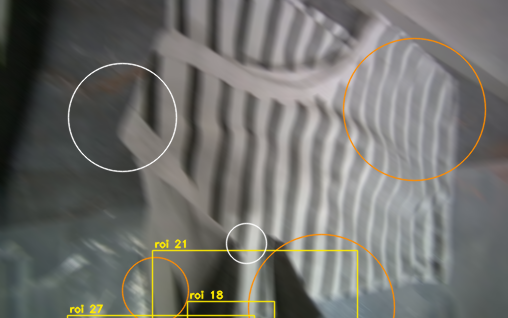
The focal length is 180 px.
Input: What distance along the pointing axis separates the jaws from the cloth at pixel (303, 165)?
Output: 51 mm
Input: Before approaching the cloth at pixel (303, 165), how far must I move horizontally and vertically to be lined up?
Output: right by 36 mm / up by 23 mm
